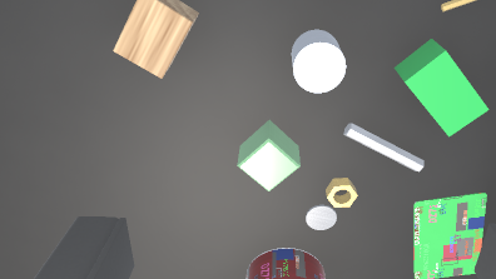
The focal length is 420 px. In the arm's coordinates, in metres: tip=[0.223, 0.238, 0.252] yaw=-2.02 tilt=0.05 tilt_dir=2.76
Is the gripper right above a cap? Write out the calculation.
Cap: pixel (317, 61)
Going straight down, the gripper lands at: (288, 55)
Offset right in the image ~ 0.015 m
Offset up in the image ~ 0.005 m
Image right, in the arm's axes = (cos(yaw), sin(yaw)) = (cos(-2.02), sin(-2.02)) = (-0.434, -0.901)
Image up, in the arm's axes = (-sin(yaw), cos(yaw)) = (0.901, -0.434)
Move = offset right * image right + offset up * image up = 0.015 * (-0.434, -0.901) + 0.005 * (0.901, -0.434) = (-0.002, -0.016) m
New position = tip + move = (0.223, 0.238) + (-0.002, -0.016) = (0.221, 0.222) m
Length of the move = sqrt((-0.002)**2 + (-0.016)**2) = 0.016 m
Lined up (within 0.02 m)? 0.016 < 0.02, so yes
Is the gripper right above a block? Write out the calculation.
Block: pixel (268, 155)
Going straight down, the gripper lands at: (288, 55)
Offset right in the image ~ -0.011 m
Offset up in the image ~ -0.055 m
Image right, in the arm's axes = (cos(yaw), sin(yaw)) = (cos(-2.02), sin(-2.02)) = (-0.434, -0.901)
Image up, in the arm's axes = (-sin(yaw), cos(yaw)) = (0.901, -0.434)
Move = offset right * image right + offset up * image up = -0.011 * (-0.434, -0.901) + (-0.055) * (0.901, -0.434) = (-0.045, 0.034) m
New position = tip + move = (0.223, 0.238) + (-0.045, 0.034) = (0.178, 0.272) m
Length of the move = sqrt((-0.045)**2 + 0.034**2) = 0.056 m
Lined up (within 0.02 m)? 0.056 >= 0.02, so no
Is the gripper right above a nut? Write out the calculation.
Nut: pixel (345, 198)
Going straight down, the gripper lands at: (288, 55)
Offset right in the image ~ 0.046 m
Offset up in the image ~ -0.105 m
Image right, in the arm's axes = (cos(yaw), sin(yaw)) = (cos(-2.02), sin(-2.02)) = (-0.434, -0.901)
Image up, in the arm's axes = (-sin(yaw), cos(yaw)) = (0.901, -0.434)
Move = offset right * image right + offset up * image up = 0.046 * (-0.434, -0.901) + (-0.105) * (0.901, -0.434) = (-0.115, 0.004) m
New position = tip + move = (0.223, 0.238) + (-0.115, 0.004) = (0.108, 0.242) m
Length of the move = sqrt((-0.115)**2 + 0.004**2) = 0.115 m
Lined up (within 0.02 m)? 0.115 >= 0.02, so no
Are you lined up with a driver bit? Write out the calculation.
Driver bit: pixel (383, 147)
Going straight down, the gripper lands at: (288, 55)
Offset right in the image ~ 0.067 m
Offset up in the image ~ -0.059 m
Image right, in the arm's axes = (cos(yaw), sin(yaw)) = (cos(-2.02), sin(-2.02)) = (-0.434, -0.901)
Image up, in the arm's axes = (-sin(yaw), cos(yaw)) = (0.901, -0.434)
Move = offset right * image right + offset up * image up = 0.067 * (-0.434, -0.901) + (-0.059) * (0.901, -0.434) = (-0.082, -0.035) m
New position = tip + move = (0.223, 0.238) + (-0.082, -0.035) = (0.141, 0.203) m
Length of the move = sqrt((-0.082)**2 + (-0.035)**2) = 0.089 m
Lined up (within 0.02 m)? 0.089 >= 0.02, so no
